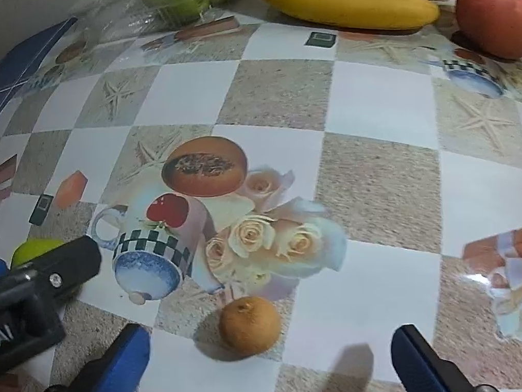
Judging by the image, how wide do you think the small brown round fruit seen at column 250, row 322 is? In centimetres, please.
About 2.5 centimeters across.
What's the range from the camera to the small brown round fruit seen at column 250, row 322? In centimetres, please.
Depth: 12.1 centimeters.
